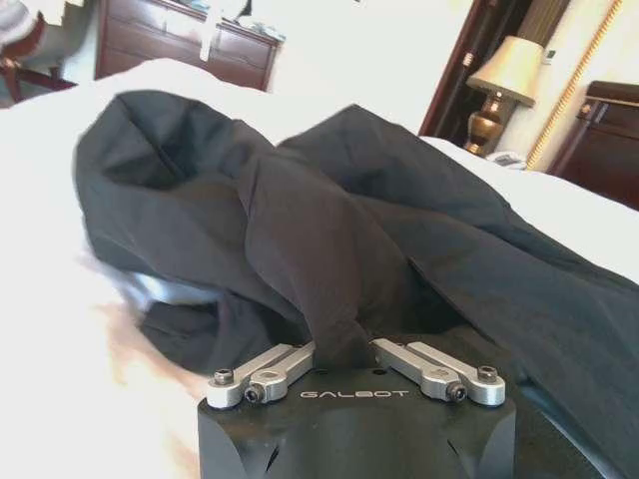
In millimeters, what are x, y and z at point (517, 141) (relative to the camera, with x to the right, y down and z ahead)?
(1312, -691, 2619)

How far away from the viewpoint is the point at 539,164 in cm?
239.4

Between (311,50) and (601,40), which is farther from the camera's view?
(311,50)

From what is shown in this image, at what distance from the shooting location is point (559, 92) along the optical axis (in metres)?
2.369

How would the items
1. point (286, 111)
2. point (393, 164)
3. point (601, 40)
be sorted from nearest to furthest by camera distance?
point (393, 164), point (286, 111), point (601, 40)

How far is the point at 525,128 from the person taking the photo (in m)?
2.576

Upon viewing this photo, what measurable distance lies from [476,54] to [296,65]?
1.637 meters

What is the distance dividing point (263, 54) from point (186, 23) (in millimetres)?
554

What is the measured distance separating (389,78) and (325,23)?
0.753 meters

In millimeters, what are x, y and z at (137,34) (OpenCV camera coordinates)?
(-1266, -1443, 2679)

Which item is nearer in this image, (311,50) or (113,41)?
(113,41)

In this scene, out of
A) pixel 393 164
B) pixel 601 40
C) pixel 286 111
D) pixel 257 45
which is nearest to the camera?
pixel 393 164

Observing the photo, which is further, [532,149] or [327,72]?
[327,72]

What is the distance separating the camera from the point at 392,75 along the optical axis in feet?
11.921

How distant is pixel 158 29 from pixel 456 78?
2557 mm

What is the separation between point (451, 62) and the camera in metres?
3.596

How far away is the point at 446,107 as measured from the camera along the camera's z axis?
146.29 inches

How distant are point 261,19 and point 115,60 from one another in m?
1.070

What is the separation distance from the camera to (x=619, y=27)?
82.47 inches

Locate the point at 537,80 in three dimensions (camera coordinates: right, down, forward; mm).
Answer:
(1413, -1074, 2555)

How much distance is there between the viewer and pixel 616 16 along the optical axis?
212.1 centimetres

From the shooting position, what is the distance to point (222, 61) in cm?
285.4

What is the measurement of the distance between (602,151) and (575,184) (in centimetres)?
19.7
